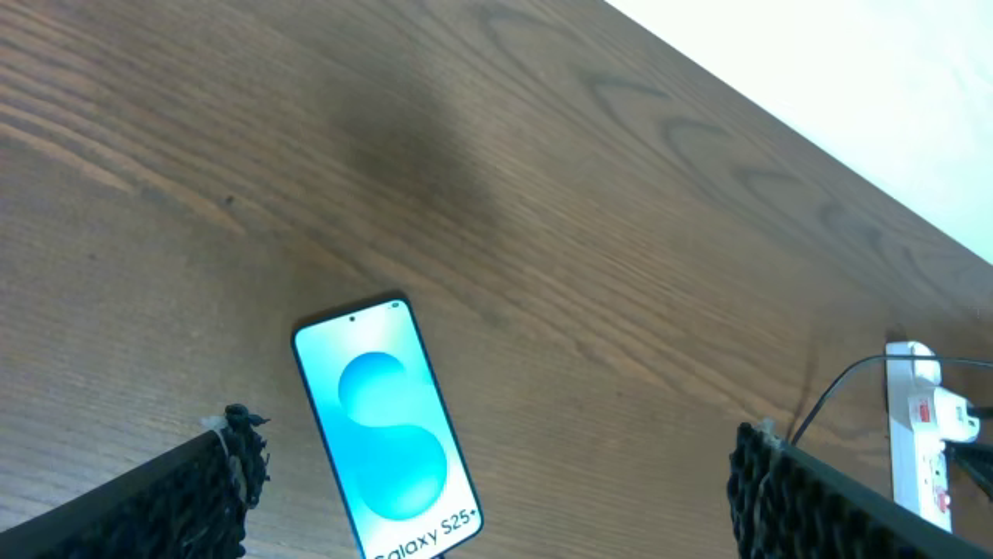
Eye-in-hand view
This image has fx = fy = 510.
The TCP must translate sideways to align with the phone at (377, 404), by 74 millimetres to the left.
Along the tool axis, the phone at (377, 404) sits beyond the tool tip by 168 millimetres.
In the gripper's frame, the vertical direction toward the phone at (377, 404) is down.
